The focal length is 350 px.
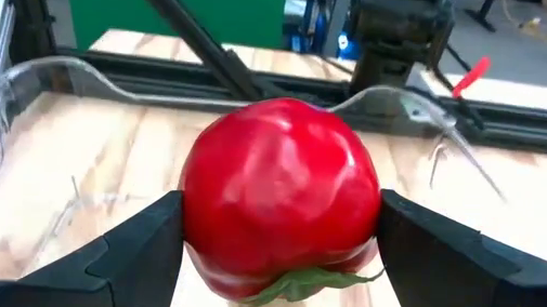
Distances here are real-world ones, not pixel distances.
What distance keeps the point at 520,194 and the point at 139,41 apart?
490 millimetres

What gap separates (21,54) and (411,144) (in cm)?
40.5

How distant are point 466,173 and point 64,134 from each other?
15.15 inches

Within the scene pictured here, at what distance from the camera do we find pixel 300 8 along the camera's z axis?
8.582 feet

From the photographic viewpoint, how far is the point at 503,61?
9.844ft

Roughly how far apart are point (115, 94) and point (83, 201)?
6.03 inches

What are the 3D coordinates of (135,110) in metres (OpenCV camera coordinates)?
(-0.142, -0.044, 0.356)

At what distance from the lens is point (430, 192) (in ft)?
1.069

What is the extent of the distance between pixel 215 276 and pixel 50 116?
0.315 m

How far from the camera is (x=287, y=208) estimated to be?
0.290 ft

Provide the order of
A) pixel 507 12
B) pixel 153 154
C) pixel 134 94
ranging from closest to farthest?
pixel 153 154 → pixel 134 94 → pixel 507 12

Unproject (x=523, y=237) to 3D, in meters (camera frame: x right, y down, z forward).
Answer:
(0.205, 0.069, 0.298)

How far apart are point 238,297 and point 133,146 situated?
0.248 m

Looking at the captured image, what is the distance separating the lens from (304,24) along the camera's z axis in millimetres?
2307

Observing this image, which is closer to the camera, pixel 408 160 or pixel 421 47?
pixel 421 47

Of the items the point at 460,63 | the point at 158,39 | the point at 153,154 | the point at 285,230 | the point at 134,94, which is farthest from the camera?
the point at 460,63

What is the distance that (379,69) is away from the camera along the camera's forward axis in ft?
1.158

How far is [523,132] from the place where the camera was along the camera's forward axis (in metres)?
0.401

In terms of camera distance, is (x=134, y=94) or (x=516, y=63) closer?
(x=134, y=94)

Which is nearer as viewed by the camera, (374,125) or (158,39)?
(374,125)

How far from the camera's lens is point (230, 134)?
99 mm

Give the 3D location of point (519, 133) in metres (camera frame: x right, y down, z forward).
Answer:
(0.268, -0.022, 0.397)

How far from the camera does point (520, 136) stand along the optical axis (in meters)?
0.394
